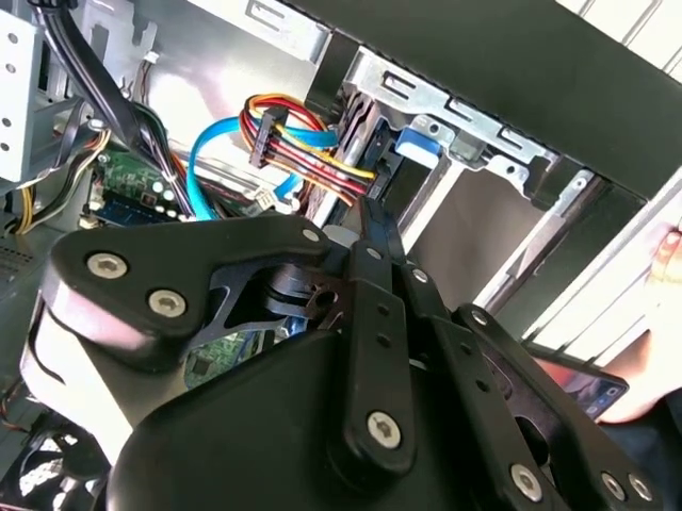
- Check the photo: how much farther is the spot at (285, 274) than the spot at (133, 276), in inches? Answer in a sentence.
- The gap is 1.4 inches.
- Has the spot at (103, 328) got more than 2 inches of space between it and the camera?
- Yes
- is the camera less than 3 inches away from the spot at (600, 203)
- No
- camera distance: the spot at (76, 466) less than the spot at (164, 260)?
- No
- Determine the distance from the spot at (133, 276) to the spot at (103, 328). (in inches) Tell me briefly.
- approx 0.4 inches
